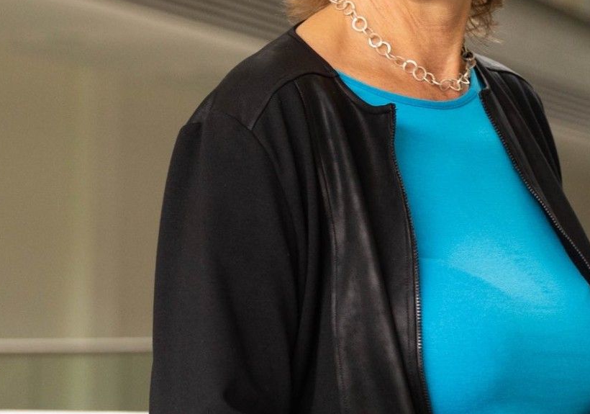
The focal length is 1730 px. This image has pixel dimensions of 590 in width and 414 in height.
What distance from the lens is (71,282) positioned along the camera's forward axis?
13.7m

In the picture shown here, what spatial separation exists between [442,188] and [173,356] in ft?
1.05

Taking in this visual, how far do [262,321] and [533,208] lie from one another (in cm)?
35

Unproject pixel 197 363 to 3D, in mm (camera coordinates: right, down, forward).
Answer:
(-81, 131, 1476)

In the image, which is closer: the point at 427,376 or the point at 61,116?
the point at 427,376

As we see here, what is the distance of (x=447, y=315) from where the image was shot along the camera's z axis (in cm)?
155

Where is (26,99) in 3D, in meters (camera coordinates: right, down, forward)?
(-2.00, -0.81, 13.15)

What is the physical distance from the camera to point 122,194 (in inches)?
558

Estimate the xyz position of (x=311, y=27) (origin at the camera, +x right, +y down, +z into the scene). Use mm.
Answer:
(16, -177, 1710)

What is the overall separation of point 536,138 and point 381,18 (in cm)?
26

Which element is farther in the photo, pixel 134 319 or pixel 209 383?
pixel 134 319

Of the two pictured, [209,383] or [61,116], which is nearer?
[209,383]

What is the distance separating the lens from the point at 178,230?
1.52m

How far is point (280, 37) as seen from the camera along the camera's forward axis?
1.63 meters

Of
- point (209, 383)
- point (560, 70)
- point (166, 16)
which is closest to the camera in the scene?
point (209, 383)

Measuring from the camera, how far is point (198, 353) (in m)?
1.48

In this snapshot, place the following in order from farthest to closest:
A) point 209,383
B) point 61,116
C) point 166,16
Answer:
point 61,116 > point 166,16 > point 209,383

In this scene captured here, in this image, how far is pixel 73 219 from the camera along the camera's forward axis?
45.0 feet

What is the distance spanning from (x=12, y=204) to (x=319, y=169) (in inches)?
462

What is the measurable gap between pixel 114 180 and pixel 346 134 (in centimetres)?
1257

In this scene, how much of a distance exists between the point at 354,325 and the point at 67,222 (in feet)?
40.2

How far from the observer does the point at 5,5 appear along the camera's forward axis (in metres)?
10.1

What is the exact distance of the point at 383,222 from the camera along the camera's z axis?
5.14 ft
